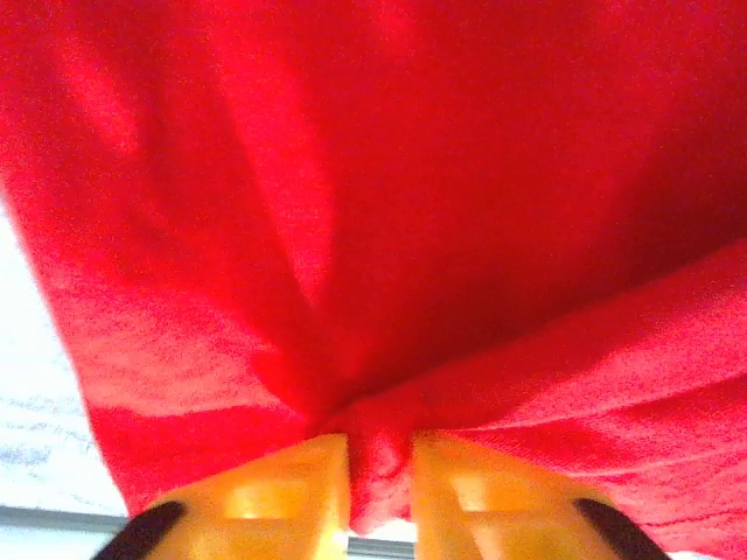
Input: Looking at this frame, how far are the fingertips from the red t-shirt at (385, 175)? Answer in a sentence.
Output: Right now, the red t-shirt at (385, 175) is 2.3 inches from the gripper tips.
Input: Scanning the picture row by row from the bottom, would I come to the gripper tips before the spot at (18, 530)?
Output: No.
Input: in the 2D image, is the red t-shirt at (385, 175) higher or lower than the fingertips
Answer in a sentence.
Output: The red t-shirt at (385, 175) is higher in the 2D image.
